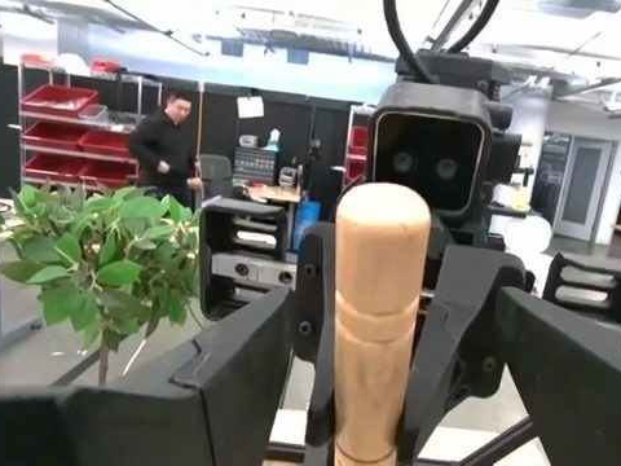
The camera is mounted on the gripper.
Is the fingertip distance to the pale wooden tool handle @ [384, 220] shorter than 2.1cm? Nope
